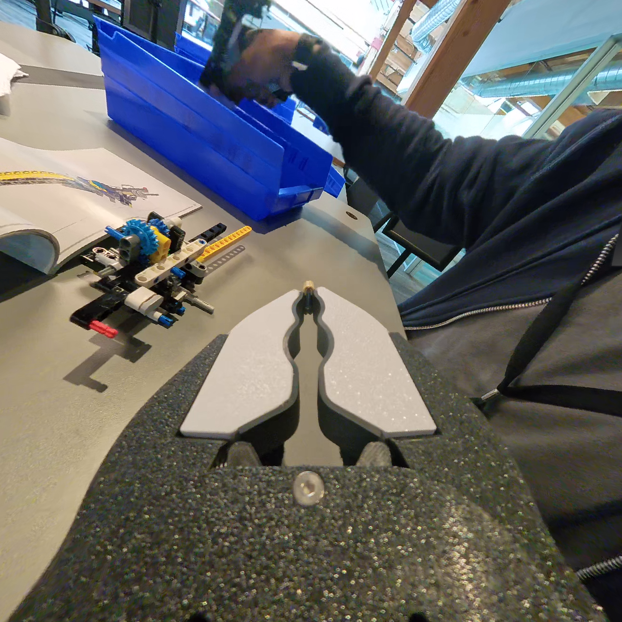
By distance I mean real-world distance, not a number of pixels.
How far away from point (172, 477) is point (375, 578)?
0.042 metres

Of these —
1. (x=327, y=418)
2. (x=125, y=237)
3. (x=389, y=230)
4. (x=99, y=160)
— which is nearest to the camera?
(x=327, y=418)

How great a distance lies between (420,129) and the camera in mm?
387

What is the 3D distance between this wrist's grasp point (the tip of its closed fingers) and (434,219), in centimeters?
37.0

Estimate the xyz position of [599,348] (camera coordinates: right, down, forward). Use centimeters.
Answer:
(21.9, 2.8, 19.9)

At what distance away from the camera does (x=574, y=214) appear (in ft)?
0.906

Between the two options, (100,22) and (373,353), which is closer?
(373,353)

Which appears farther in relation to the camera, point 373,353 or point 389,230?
point 389,230

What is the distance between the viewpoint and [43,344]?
0.469 ft

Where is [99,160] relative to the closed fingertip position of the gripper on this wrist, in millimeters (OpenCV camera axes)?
(-230, -155, 141)

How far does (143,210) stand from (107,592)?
294mm

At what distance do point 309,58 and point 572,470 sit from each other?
52.8 cm

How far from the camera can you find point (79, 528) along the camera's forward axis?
1.91 inches

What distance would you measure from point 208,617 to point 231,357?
58mm

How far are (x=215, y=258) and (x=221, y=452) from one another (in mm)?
240

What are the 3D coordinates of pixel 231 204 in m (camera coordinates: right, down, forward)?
(-0.113, -0.153, 0.373)

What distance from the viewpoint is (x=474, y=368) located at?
262 mm

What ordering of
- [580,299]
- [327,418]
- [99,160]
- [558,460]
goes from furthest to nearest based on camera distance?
[99,160], [580,299], [558,460], [327,418]

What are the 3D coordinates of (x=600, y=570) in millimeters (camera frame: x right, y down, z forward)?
(169, 152, 153)

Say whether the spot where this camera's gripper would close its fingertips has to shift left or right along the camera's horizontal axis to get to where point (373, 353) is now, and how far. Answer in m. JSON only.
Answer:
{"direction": "right", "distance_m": 0.021}

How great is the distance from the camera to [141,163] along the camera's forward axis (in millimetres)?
332

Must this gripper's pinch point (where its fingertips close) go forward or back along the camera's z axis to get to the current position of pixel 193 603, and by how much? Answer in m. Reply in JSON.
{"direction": "back", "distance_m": 0.107}

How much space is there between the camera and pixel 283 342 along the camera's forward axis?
9.1 cm

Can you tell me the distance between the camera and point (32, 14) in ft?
10.225

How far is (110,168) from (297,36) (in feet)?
1.001

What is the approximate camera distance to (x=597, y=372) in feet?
0.639

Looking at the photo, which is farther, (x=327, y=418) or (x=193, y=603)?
(x=327, y=418)
